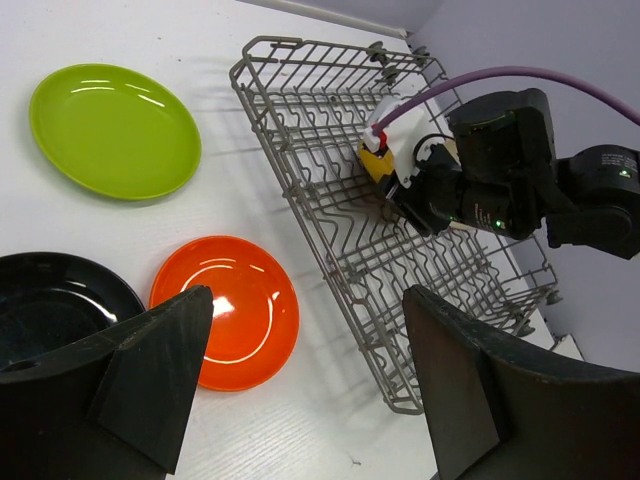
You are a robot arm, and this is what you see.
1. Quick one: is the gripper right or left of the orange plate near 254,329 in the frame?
Right
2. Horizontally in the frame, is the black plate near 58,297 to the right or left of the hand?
Left
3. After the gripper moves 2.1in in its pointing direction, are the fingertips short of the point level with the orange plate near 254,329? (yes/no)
Yes
